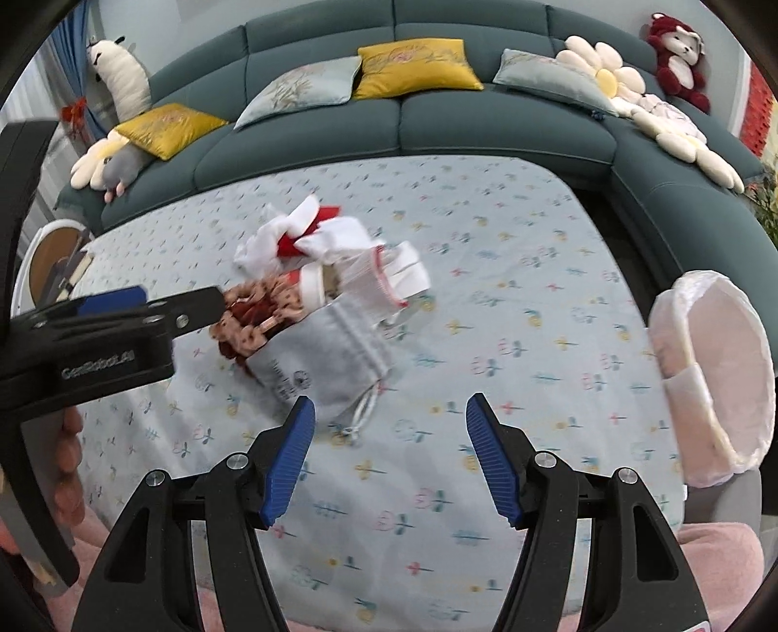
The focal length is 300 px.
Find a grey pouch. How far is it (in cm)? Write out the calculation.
Location: (330, 356)
Edges: (277, 397), (373, 328)
Span in pixels = sqrt((373 - 277)^2 + (397 - 328)^2) = 118 px
True span ≈ 8.8 cm
Depth = focal length * true span / span in pixels = 300 * 8.8 / 118 = 22.4 cm
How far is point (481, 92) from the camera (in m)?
0.717
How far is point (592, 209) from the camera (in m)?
0.966
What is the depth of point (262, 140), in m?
0.736
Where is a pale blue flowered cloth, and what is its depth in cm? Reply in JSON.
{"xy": [390, 536], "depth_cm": 16.6}
